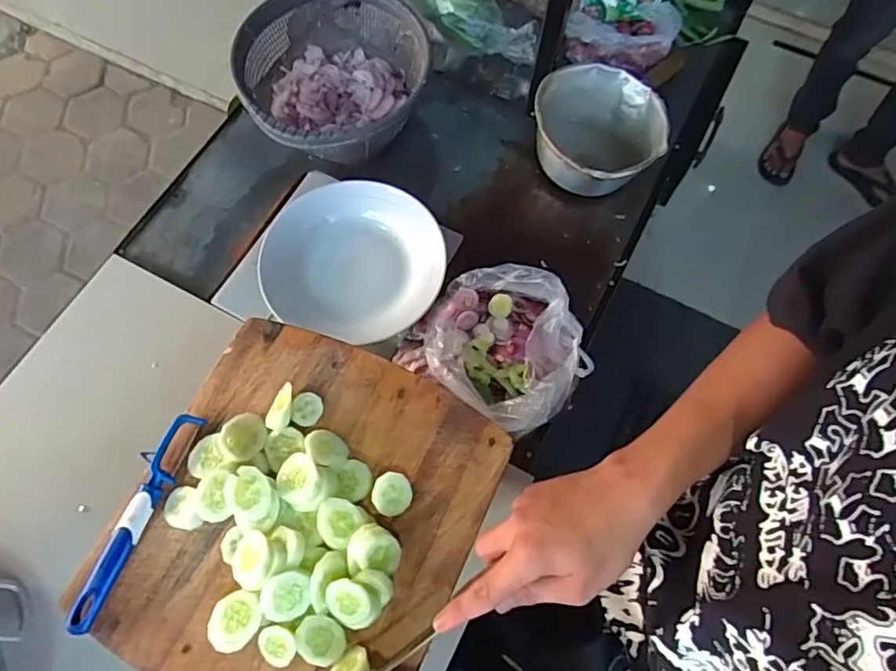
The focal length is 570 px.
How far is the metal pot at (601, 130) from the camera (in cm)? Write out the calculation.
Opposite edges: (536, 129), (669, 129)
True span ≈ 17.7 cm
Span in pixels = 669 - 536 = 133 px
Distance from the camera = focal length × true span / span in pixels = 570 × 17.7 / 133 = 75.9 cm
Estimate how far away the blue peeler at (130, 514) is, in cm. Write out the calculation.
Opposite edges: (193, 415), (75, 636)
True span ≈ 20.7 cm
Span in pixels = √((193 - 75)² + (636 - 415)²) = 251 px
Distance from the camera = focal length × true span / span in pixels = 570 × 20.7 / 251 = 47.0 cm
